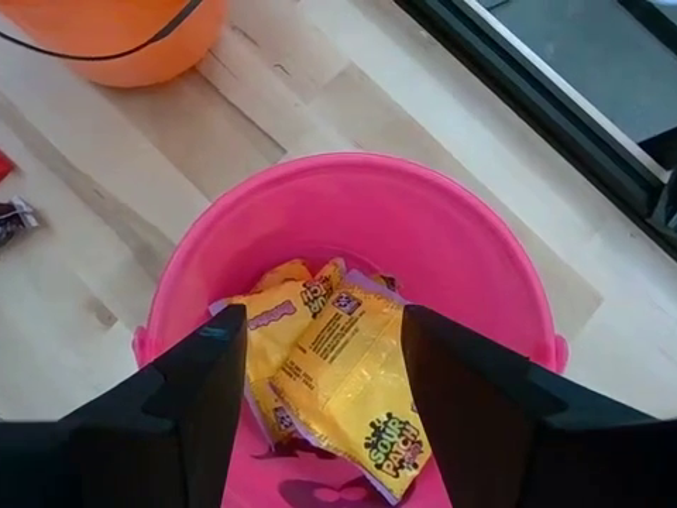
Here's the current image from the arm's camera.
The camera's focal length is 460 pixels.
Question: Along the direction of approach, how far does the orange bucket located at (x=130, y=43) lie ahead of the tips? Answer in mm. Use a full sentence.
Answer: The remaining forward travel before the fingers are even with the orange bucket located at (x=130, y=43) is 124 mm.

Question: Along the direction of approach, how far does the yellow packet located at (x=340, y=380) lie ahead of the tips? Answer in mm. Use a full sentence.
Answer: The remaining forward travel before the fingers are even with the yellow packet located at (x=340, y=380) is 79 mm.

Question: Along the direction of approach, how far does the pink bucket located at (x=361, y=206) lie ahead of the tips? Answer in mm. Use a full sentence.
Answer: The remaining forward travel before the fingers are even with the pink bucket located at (x=361, y=206) is 99 mm.

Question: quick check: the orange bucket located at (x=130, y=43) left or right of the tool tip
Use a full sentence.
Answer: With respect to the fingers, the orange bucket located at (x=130, y=43) is located on the left.

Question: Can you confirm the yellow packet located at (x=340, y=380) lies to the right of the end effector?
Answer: Yes

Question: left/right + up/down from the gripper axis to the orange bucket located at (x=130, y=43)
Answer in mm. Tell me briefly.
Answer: It's 82 mm left and 71 mm up.

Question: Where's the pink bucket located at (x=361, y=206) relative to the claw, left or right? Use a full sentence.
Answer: To line up with the pink bucket located at (x=361, y=206), the gripper must shift right.

